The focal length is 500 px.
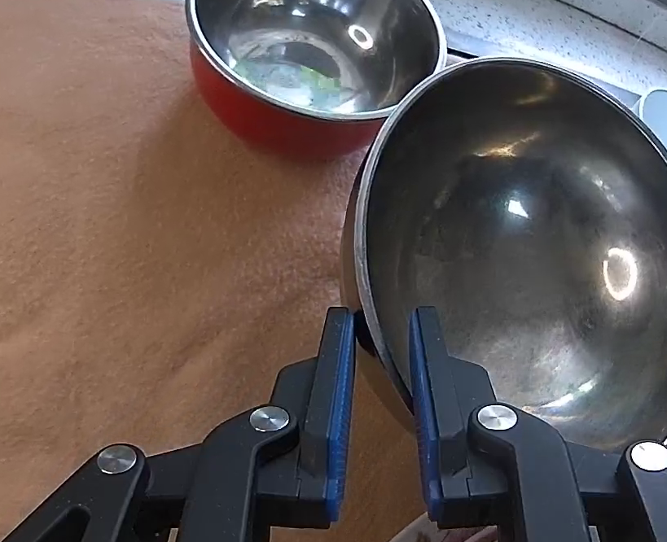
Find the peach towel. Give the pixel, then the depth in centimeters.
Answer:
[10,238], 17.4 centimeters

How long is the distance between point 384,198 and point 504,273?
57mm

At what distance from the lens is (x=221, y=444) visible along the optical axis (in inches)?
3.08

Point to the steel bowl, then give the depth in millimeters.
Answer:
[531,254], 181 millimeters

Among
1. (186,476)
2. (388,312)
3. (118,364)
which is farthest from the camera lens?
(118,364)

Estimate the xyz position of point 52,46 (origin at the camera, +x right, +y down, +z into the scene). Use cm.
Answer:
(-14.3, -10.3, 20.1)

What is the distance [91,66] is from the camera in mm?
205

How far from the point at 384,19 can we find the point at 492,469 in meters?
0.205

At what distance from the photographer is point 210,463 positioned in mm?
74

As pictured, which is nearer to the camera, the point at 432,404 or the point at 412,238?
the point at 432,404

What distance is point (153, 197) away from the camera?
197 mm

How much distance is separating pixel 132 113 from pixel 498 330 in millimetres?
178

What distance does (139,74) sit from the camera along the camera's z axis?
0.694 feet

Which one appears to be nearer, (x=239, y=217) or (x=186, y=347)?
(x=186, y=347)

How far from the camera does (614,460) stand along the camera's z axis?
72 millimetres

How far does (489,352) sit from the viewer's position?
0.170 m

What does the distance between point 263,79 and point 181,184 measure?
0.062 meters

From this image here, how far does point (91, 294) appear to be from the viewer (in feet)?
0.589

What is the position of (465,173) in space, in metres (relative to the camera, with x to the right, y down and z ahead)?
(0.048, -0.035, 0.175)
